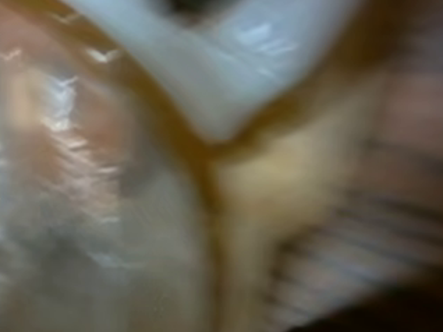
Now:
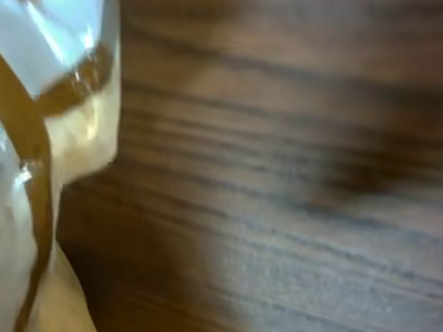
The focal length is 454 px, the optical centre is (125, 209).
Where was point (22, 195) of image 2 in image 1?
moved
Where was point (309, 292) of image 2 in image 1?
out of view
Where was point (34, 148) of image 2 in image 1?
moved
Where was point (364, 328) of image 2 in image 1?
out of view
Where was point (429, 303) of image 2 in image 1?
out of view
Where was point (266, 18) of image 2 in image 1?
out of view
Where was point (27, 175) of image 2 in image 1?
moved
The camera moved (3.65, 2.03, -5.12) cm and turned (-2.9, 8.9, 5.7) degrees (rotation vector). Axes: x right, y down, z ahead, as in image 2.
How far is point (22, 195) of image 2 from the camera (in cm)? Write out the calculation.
In image 1: it moved, so can't triangulate
Depth ≈ 7.5 cm
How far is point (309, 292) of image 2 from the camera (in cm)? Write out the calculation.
In image 1: out of view, so can't triangulate
Depth ≈ 12.1 cm
